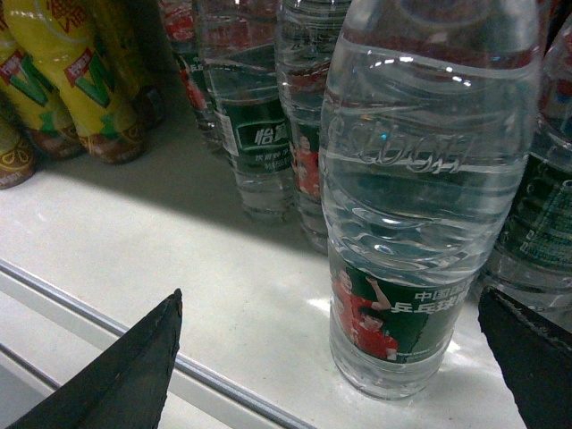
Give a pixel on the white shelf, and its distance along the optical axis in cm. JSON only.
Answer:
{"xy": [206, 269], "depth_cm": 28.1}

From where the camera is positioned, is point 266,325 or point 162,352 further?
point 266,325

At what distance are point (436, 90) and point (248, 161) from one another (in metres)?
0.184

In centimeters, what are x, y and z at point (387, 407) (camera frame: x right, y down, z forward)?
(5.2, 10.2, 19.5)

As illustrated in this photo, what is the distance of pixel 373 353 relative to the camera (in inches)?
5.72

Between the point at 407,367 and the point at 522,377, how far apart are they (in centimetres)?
7.2

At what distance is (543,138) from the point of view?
0.147m

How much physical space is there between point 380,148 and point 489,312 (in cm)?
5.4

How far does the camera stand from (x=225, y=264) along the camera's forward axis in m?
0.282

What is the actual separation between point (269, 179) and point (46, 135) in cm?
29.2

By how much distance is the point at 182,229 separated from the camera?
1.041ft

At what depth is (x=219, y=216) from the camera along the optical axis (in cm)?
32.4

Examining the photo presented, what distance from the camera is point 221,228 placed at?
0.313 metres

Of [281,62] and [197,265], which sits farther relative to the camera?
[197,265]

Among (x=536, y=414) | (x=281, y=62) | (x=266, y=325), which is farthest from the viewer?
(x=266, y=325)

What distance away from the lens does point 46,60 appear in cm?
31.4

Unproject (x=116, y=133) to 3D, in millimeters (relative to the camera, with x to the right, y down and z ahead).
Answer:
(-185, -93, 372)

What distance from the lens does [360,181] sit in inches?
3.99
